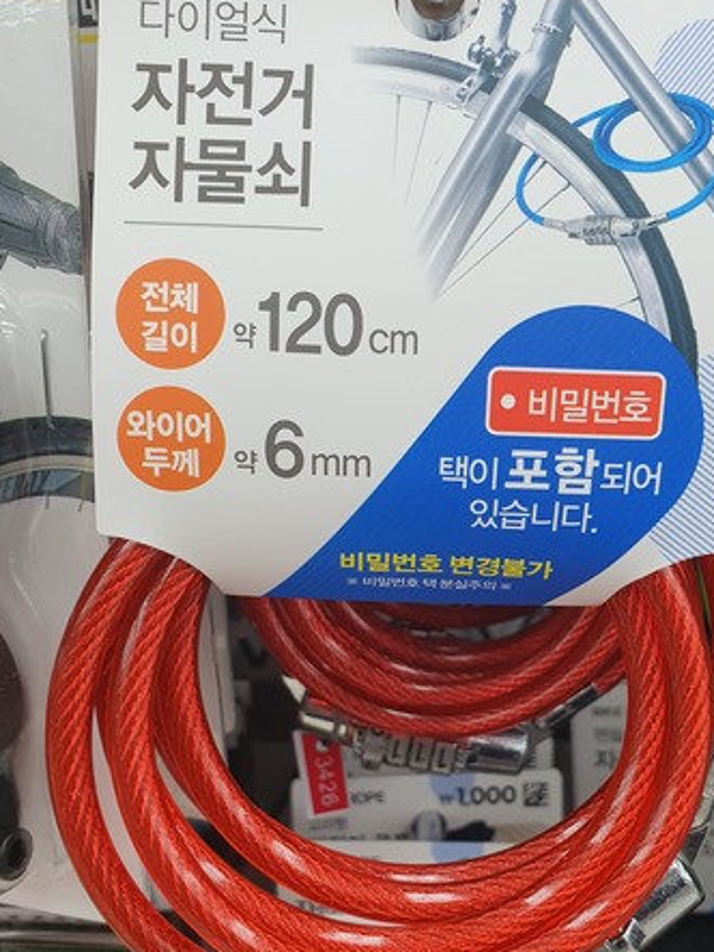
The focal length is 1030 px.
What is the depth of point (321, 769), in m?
0.252
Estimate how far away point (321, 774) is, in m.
0.252
